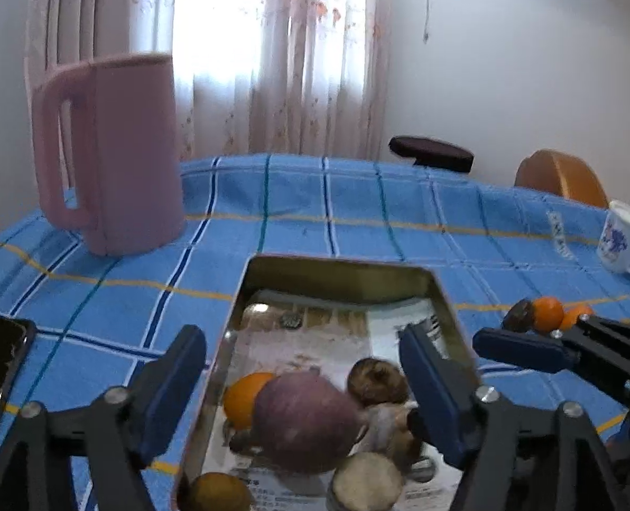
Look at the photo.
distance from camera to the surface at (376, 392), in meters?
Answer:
~0.173 meters.
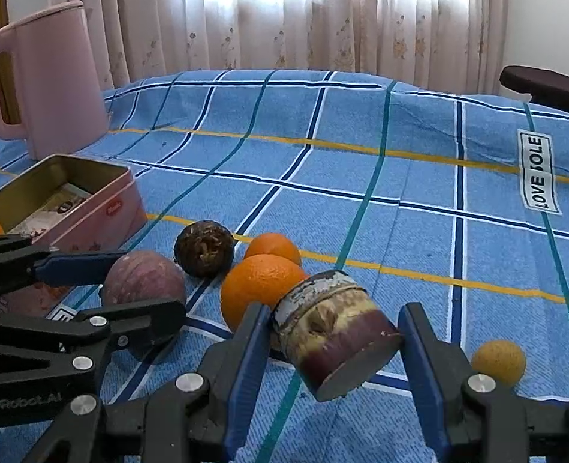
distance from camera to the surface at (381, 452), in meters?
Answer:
~0.131 meters.
